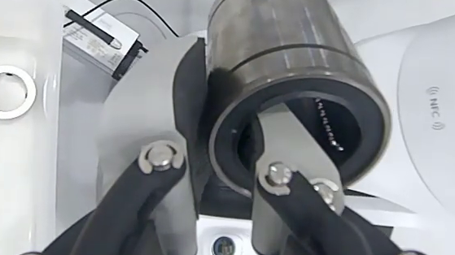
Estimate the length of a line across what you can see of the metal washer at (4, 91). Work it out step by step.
True size ~ 5.1 cm
Endpoints: (4, 65), (4, 120)
Apparent size = 120 - 65 = 55 px
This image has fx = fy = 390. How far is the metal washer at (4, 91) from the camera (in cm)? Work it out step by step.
Depth = focal length * true size / apparent size = 390 * 5.1 / 55 = 36.2 cm
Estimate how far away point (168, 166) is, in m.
0.09
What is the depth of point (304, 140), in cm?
10.6
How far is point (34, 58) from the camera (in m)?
0.37
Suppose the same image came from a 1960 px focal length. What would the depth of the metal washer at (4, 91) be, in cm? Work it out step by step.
Depth = focal length * true size / apparent size = 1960 * 5.1 / 55 = 181.7 cm
